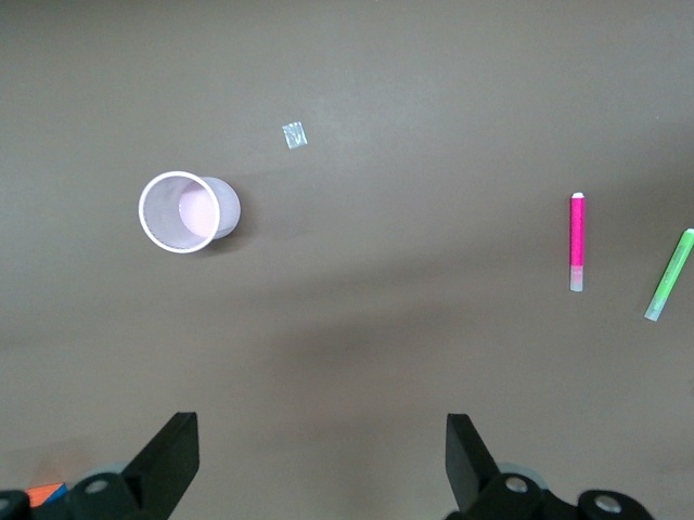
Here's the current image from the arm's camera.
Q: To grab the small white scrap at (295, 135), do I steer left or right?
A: Left.
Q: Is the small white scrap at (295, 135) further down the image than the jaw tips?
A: No.
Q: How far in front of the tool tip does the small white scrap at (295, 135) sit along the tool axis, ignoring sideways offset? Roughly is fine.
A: 0.39 m.
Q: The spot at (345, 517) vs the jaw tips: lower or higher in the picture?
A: Lower.
